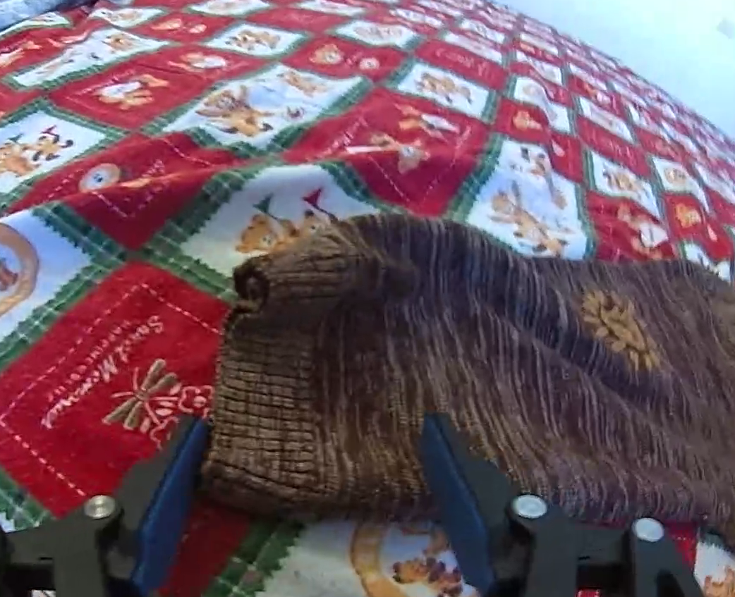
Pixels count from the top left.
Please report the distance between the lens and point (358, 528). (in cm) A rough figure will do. approx. 11 centimeters
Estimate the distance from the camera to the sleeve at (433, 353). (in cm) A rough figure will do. approx. 15 centimeters
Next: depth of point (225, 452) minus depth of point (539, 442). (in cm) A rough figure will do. approx. -3 centimeters
